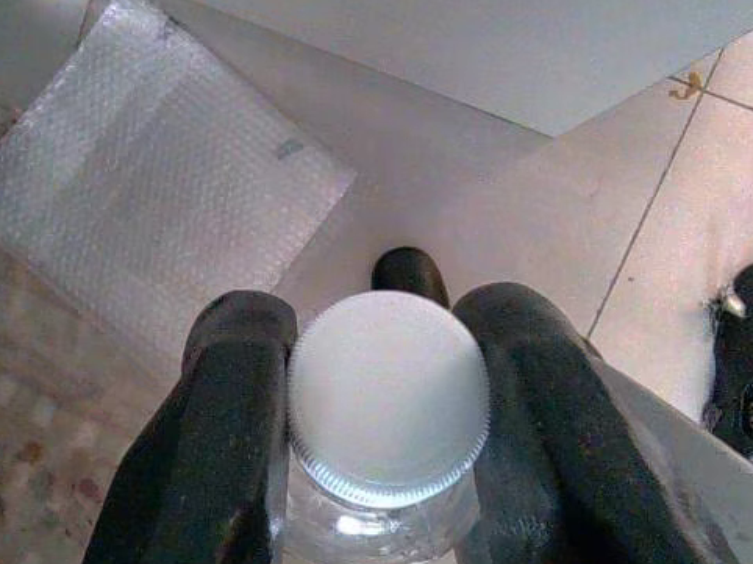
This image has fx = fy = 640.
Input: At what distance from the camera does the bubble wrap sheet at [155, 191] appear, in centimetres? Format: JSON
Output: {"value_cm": 63.4}
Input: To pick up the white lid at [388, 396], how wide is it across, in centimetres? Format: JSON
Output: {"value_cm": 2.5}
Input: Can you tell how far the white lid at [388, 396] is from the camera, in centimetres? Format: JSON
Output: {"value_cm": 8.1}
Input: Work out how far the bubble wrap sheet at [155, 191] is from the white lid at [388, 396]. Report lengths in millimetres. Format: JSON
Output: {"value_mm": 593}
